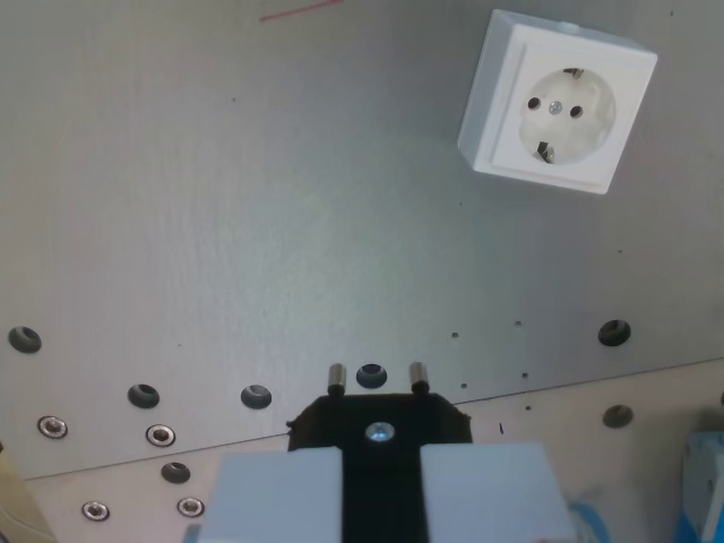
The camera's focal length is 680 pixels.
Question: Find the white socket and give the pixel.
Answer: (558, 98)

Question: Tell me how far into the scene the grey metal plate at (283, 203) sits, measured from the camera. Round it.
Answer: 36 cm

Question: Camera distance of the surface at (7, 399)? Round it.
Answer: 42 cm

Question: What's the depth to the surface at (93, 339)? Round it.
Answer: 40 cm

